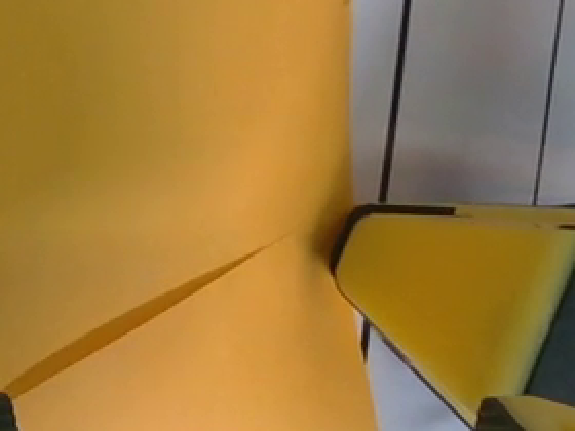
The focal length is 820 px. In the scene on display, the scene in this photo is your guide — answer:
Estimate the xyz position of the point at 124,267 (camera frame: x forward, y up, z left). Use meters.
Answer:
(0.117, -0.007, 0.024)

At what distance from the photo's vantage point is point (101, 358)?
0.390ft

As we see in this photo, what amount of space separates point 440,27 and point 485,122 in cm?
4.0

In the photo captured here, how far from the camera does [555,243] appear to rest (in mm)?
131

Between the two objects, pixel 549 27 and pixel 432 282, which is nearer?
pixel 432 282

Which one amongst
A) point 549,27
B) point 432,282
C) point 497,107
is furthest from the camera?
point 549,27

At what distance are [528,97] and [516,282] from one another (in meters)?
0.126

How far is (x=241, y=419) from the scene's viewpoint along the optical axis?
0.485 ft

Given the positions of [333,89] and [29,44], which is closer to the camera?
[29,44]

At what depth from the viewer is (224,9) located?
0.120m

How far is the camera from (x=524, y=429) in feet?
0.274

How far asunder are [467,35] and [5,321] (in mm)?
142

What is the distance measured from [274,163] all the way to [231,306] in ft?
0.083

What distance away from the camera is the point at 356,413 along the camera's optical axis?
180 mm

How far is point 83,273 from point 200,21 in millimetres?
40

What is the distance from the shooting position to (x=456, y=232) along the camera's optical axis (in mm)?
141

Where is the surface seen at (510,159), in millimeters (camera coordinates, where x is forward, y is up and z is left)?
(240, 17, -64)

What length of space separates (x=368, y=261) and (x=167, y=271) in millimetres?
42

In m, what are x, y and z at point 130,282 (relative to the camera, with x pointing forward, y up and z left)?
(0.119, -0.010, 0.023)

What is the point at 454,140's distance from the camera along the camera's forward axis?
0.682ft

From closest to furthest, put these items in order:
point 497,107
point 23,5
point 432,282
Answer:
point 23,5, point 432,282, point 497,107

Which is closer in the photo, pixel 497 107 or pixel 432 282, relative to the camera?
pixel 432 282

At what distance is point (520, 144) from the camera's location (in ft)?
0.807
